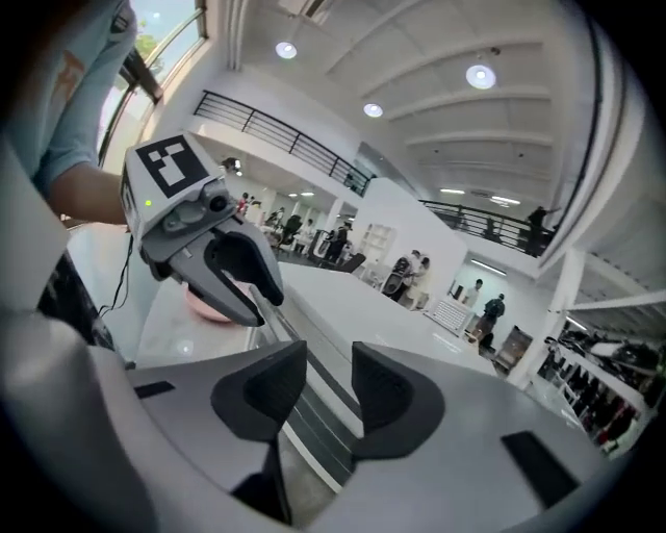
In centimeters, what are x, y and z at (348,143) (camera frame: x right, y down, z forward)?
(58.3, -431.8, 473.4)

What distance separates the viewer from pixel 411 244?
3652 millimetres

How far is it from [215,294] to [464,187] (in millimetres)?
8185

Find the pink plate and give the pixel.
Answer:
[200, 305]

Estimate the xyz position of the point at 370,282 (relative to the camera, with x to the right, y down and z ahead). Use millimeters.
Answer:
(1045, 468, 4087)

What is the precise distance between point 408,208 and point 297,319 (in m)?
4.593

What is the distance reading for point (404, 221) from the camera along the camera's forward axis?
3958 mm

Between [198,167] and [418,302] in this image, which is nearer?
[198,167]

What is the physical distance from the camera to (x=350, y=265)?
2.215 metres

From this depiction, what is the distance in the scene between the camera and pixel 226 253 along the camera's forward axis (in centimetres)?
17.2

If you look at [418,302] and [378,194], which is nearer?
[418,302]

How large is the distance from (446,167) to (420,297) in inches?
216.22

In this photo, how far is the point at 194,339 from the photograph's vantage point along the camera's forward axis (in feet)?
0.988

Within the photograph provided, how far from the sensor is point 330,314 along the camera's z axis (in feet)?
0.633

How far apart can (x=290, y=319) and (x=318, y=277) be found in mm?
124

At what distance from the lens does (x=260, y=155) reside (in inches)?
150.40

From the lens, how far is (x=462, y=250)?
2.733m

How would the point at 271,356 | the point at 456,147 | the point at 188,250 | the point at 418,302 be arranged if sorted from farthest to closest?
the point at 456,147, the point at 418,302, the point at 188,250, the point at 271,356
